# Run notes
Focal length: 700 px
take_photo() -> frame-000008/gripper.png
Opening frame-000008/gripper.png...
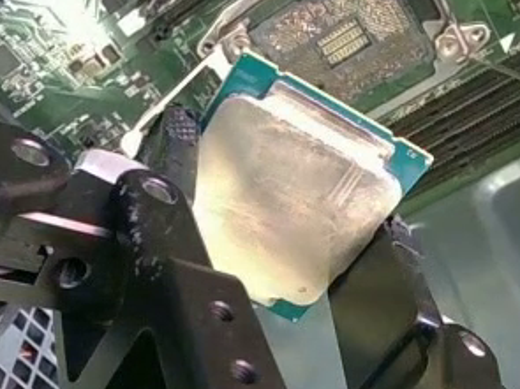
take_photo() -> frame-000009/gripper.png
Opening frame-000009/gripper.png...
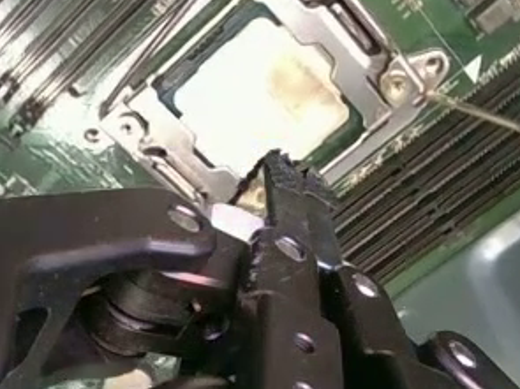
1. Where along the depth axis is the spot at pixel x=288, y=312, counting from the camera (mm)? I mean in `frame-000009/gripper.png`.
The depth is 97 millimeters.
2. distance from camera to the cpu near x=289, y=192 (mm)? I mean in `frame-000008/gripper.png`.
Its depth is about 143 millimeters.
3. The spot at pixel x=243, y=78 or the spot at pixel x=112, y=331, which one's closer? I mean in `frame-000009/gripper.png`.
The nearer one is the spot at pixel x=112, y=331.
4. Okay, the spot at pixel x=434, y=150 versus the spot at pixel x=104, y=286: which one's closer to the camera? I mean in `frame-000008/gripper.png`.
The spot at pixel x=104, y=286 is the nearer one.
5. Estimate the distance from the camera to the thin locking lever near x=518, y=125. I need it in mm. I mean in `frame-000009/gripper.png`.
It's about 229 millimeters away.
